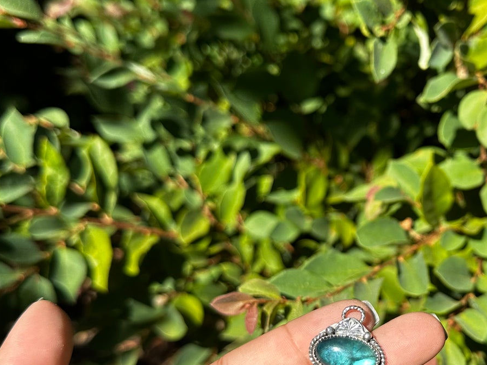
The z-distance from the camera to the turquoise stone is 24.1 centimetres.
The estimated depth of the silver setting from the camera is 24.2 centimetres.
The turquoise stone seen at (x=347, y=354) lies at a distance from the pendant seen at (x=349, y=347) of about 0.2 centimetres.
